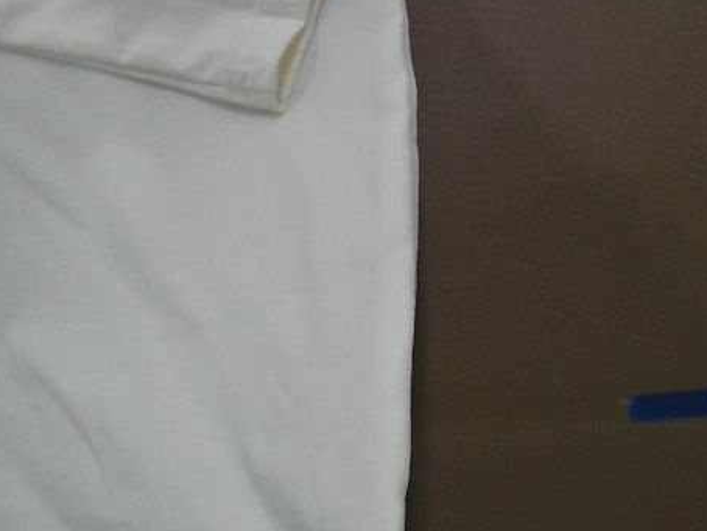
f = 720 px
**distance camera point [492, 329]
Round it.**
About 26 cm

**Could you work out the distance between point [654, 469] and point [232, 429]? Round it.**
About 15 cm

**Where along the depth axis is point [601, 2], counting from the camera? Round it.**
About 24 cm

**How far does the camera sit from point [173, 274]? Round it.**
About 27 cm

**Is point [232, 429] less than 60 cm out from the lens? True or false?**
True

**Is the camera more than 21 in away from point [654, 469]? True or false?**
False

